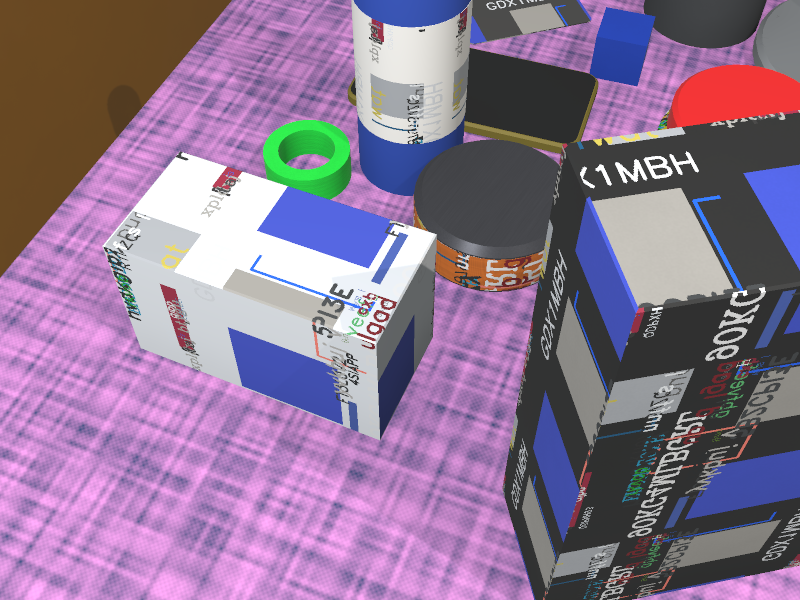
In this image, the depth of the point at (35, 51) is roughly 75.1 cm.
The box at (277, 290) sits 40.8 cm from the camera.
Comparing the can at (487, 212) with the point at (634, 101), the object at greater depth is the point at (634, 101).
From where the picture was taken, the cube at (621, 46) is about 58.8 cm away.
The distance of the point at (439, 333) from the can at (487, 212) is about 6.6 cm.
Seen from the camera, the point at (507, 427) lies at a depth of 45.9 cm.
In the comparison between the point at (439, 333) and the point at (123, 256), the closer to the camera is the point at (123, 256).
